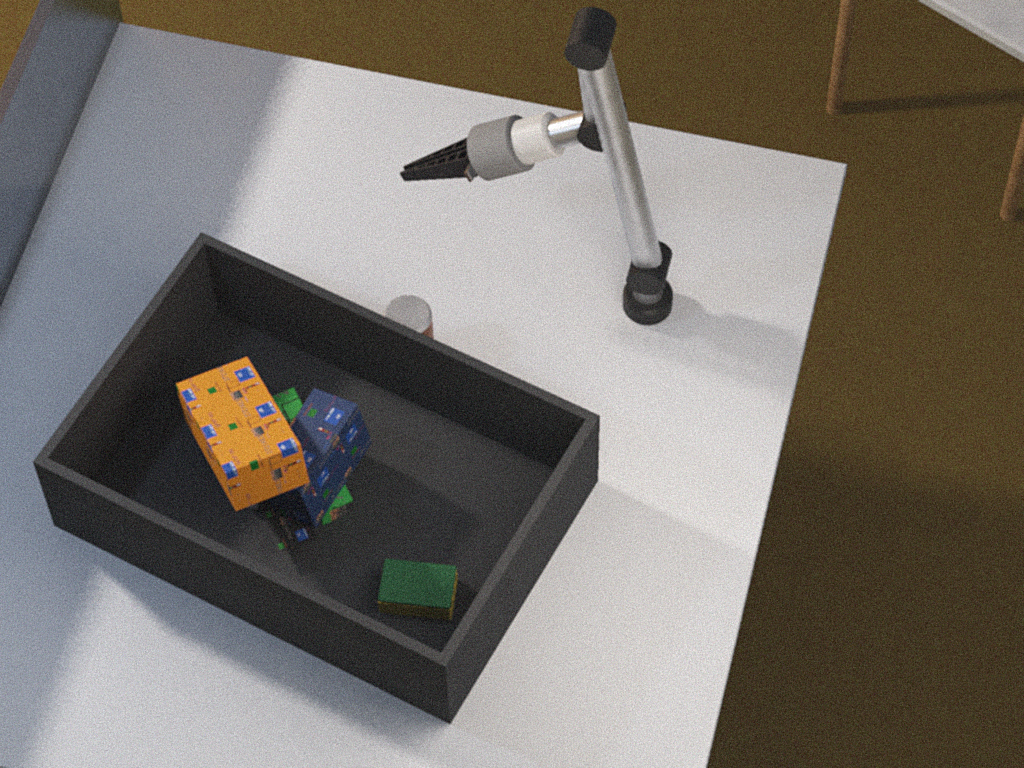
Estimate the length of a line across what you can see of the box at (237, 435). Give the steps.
True span ≈ 11.0 cm
Edge pixels: (204, 454), (280, 412)
Span in the image = sqrt((280 - 204)^2 + (454 - 412)^2) = 87 px
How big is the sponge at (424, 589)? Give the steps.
True span ≈ 9.5 cm
Edge pixels: (380, 585), (454, 593)
Span in the image = sqrt((454 - 380)^2 + (593 - 585)^2) = 74 px
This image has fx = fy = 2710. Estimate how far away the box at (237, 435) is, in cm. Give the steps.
Depth = focal length * true span / span in the image = 2710 * 11.0 / 87 = 342.6 cm
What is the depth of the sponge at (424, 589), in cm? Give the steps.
Depth = focal length * true span / span in the image = 2710 * 9.5 / 74 = 347.9 cm
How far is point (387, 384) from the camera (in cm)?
365.4
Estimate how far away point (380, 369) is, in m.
3.629
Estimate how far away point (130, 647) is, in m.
3.477
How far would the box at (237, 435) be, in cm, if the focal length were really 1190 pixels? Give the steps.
Depth = focal length * true span / span in the image = 1190 * 11.0 / 87 = 150.5 cm
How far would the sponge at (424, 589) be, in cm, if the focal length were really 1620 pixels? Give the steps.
Depth = focal length * true span / span in the image = 1620 * 9.5 / 74 = 208.0 cm
